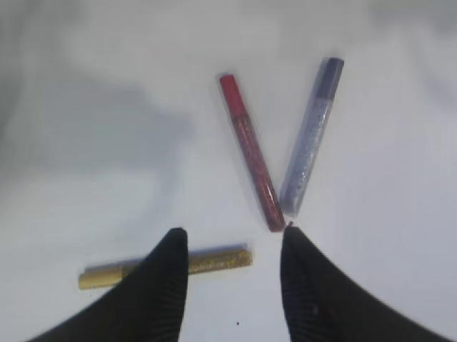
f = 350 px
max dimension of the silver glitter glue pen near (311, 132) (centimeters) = 12.6
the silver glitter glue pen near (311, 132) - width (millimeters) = 17
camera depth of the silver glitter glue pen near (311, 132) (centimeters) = 27.2
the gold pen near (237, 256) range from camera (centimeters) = 26.8
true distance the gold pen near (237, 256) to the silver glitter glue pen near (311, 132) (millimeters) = 111
